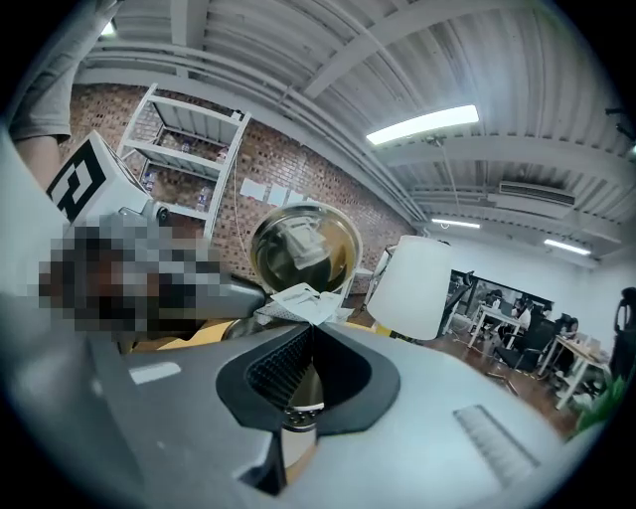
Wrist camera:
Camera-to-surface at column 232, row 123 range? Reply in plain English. That's 3.2 ft.
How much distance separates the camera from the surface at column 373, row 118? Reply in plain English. Around 5.6 ft.
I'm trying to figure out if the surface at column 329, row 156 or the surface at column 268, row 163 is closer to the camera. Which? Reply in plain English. The surface at column 268, row 163 is the nearer one.
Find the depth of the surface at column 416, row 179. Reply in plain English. About 9.3 ft from the camera.
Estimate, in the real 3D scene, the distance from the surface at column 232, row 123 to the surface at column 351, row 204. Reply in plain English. Approximately 7.5 ft.
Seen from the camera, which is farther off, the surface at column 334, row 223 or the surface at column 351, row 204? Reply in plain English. That's the surface at column 351, row 204.
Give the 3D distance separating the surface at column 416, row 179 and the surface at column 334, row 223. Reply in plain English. 12.6 ft
